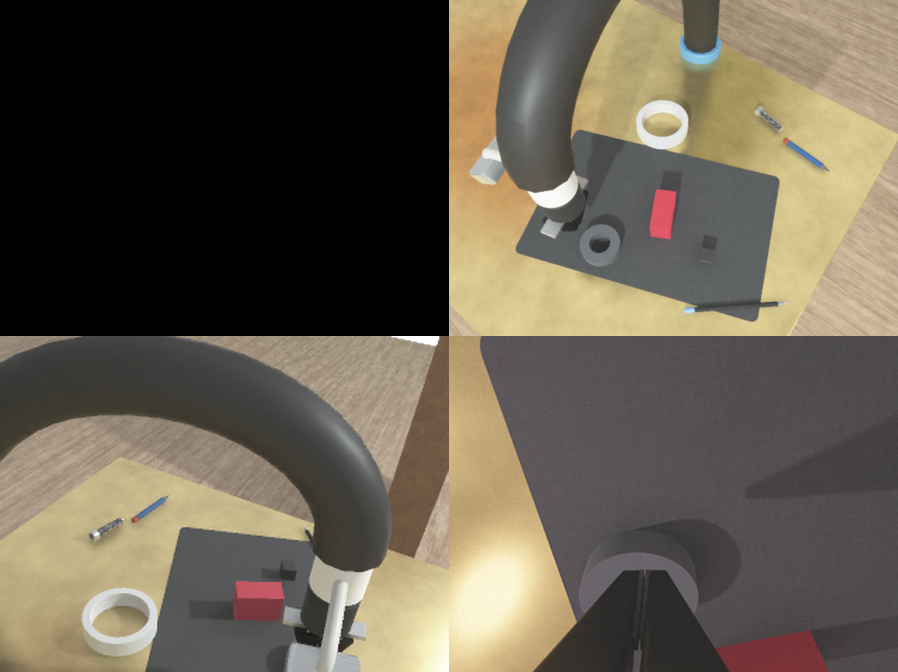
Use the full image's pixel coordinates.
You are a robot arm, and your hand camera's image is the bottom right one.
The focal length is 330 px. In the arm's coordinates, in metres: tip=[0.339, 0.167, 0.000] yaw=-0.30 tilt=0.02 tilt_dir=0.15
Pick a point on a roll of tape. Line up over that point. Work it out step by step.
Roll of tape: pixel (637, 557)
Where the gripper would land: (648, 520)
Error right in the image: about -0.005 m
Error up in the image: about -0.009 m
Image right, in the arm's axes = (cos(yaw), sin(yaw)) = (cos(-0.30), sin(-0.30)) = (0.955, -0.296)
Image up, in the arm's axes = (-sin(yaw), cos(yaw)) = (0.296, 0.955)
Move = error right * image right + error up * image up = -0.005 * (0.955, -0.296) + (-0.009) * (0.296, 0.955) = (-0.007, -0.007) m
New position = tip + move = (0.339, 0.167) + (-0.007, -0.007) = (0.332, 0.160) m
Length of the move = sqrt((-0.007)^2 + (-0.007)^2) = 0.010 m
Already lined up (within 0.02 m)? 0.010 < 0.02, so yes
